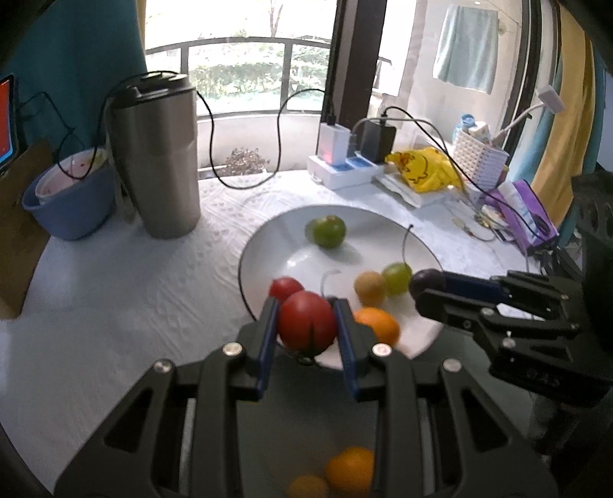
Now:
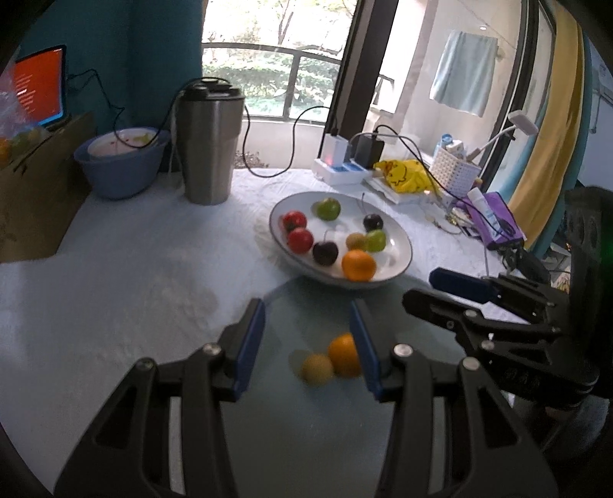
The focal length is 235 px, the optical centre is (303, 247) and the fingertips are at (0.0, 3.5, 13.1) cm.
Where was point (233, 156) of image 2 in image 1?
[194, 167]
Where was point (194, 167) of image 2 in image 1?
[143, 190]
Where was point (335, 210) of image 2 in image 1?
[338, 231]
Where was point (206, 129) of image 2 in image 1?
[148, 140]
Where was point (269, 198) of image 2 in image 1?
[249, 219]
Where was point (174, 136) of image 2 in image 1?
[111, 155]
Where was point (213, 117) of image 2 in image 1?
[154, 122]
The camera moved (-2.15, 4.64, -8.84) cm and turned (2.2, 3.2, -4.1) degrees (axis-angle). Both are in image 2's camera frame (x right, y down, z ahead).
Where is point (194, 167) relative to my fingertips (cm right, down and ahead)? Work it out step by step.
Same point in image 1: (143, 190)
Lens distortion: too large to triangulate
Depth ~ 26.6 cm
Right of the camera ~ -14.0 cm
Down from the camera ~ -10.3 cm
From the fingertips = (right, down, depth) - fingertips = (-14.0, -10.3, 26.6) - (0.0, 3.5, 13.1) = (-14.0, -13.8, 13.5) cm
Would the fingertips close on that exact spot? no
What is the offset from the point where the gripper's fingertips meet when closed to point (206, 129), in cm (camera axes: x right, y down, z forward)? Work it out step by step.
Same point in image 1: (148, 140)
Lens distortion: too large to triangulate
Depth ~ 23.8 cm
Right of the camera ~ -11.6 cm
Down from the camera ~ -14.0 cm
From the fingertips = (right, down, depth) - fingertips = (-11.6, -14.0, 23.8) - (0.0, 3.5, 13.1) = (-11.6, -17.5, 10.7) cm
Would the fingertips close on that exact spot? no
